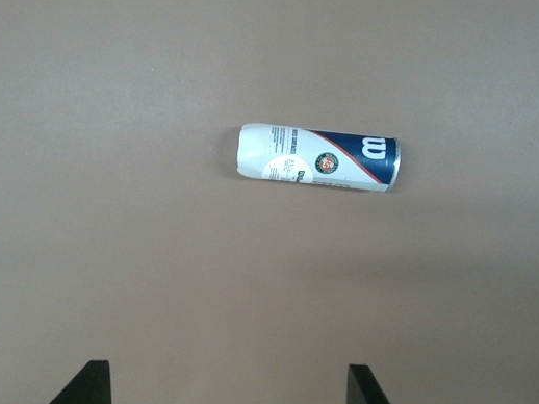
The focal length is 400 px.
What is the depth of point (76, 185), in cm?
62.2
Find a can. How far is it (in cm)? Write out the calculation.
Position in the image: (274, 152)
Edge pixels: (239, 148), (399, 166)
Size in pixels = sqrt((399 - 239)^2 + (166 - 148)^2) = 161 px
Physical size ≈ 21.1 cm
Distance from the camera = focal length * physical size / size in pixels = 400 * 21.1 / 161 = 52.4 cm
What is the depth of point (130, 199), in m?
0.624
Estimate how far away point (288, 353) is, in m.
0.673
